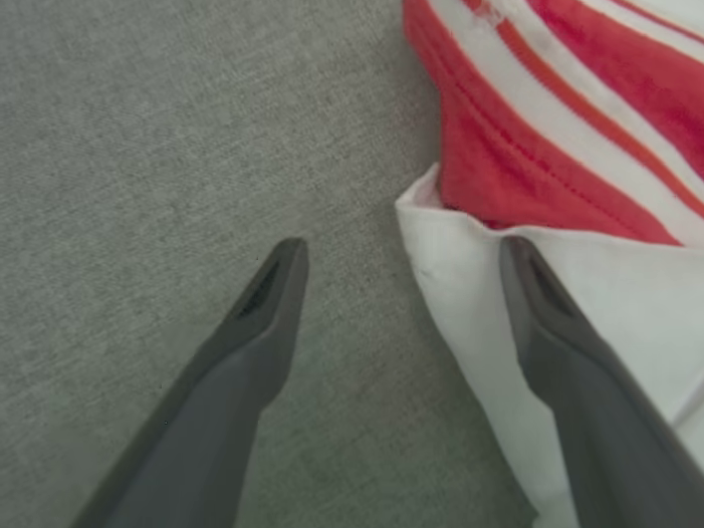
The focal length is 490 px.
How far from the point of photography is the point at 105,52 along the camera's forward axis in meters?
0.13

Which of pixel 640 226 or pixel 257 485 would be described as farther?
pixel 257 485

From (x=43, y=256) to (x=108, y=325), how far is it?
0.02 m

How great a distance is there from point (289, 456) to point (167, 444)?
0.201ft

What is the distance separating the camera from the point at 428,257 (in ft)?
0.35

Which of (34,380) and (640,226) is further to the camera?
(34,380)

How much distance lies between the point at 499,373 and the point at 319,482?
5.2cm

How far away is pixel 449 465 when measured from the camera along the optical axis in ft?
0.41

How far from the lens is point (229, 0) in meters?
0.14

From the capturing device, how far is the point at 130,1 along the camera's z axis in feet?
0.44

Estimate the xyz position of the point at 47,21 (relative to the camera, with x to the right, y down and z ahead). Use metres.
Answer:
(-0.084, -0.067, 0.133)

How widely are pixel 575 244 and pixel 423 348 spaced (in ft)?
0.15

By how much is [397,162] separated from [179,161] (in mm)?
57

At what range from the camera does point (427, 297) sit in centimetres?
11.1

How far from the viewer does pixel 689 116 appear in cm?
12.2

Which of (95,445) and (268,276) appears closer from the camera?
(268,276)

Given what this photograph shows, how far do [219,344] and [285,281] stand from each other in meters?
0.02

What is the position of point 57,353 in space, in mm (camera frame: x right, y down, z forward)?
(-70, 21, 123)

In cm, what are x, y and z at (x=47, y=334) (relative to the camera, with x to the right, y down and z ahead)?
(-7.3, 1.7, 12.3)

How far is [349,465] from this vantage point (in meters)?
0.12

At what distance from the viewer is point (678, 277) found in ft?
0.32
